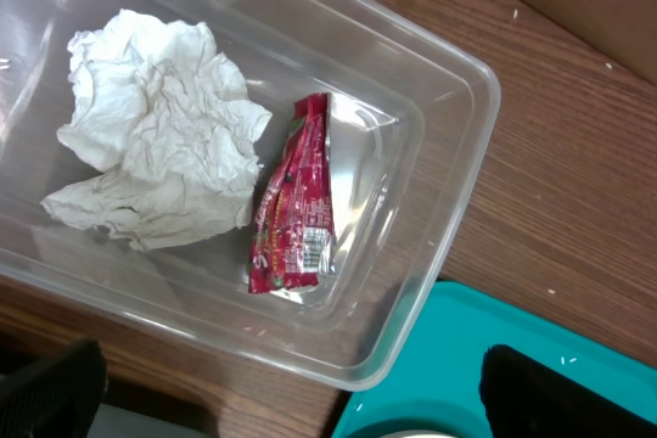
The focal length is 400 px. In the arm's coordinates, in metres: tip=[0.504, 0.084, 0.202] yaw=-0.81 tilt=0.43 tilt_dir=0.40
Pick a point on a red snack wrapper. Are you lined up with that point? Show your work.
Red snack wrapper: pixel (291, 250)
Where the gripper would land: (251, 257)
Gap right in the picture ≈ 0.028 m
Gap up in the picture ≈ 0.004 m
Picture right, in the arm's axes = (cos(yaw), sin(yaw)) = (cos(-0.81), sin(-0.81)) = (0.689, -0.724)
Picture up, in the arm's axes = (-sin(yaw), cos(yaw)) = (0.724, 0.689)
Move = gap right × picture right + gap up × picture up = 0.028 × (0.689, -0.724) + 0.004 × (0.724, 0.689) = (0.022, -0.018) m
New position = tip + move = (0.504, 0.084) + (0.022, -0.018) = (0.526, 0.066) m
Distance to move = √(0.022² + (-0.018)²) = 0.028 m
Lined up (within 0.02 m)? 0.028 ≥ 0.02, so no
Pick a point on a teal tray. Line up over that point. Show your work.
Teal tray: pixel (424, 397)
Where the gripper would land: (251, 257)
Gap right in the picture ≈ 0.145 m
Gap up in the picture ≈ -0.124 m
Picture right, in the arm's axes = (cos(yaw), sin(yaw)) = (cos(-0.81), sin(-0.81)) = (0.689, -0.724)
Picture up, in the arm's axes = (-sin(yaw), cos(yaw)) = (0.724, 0.689)
Move = gap right × picture right + gap up × picture up = 0.145 × (0.689, -0.724) + (-0.124) × (0.724, 0.689) = (0.010, -0.190) m
New position = tip + move = (0.504, 0.084) + (0.010, -0.190) = (0.514, -0.106) m
Distance to move = √(0.010² + (-0.190)²) = 0.190 m
Already lined up (within 0.02 m)? 0.190 ≥ 0.02, so no
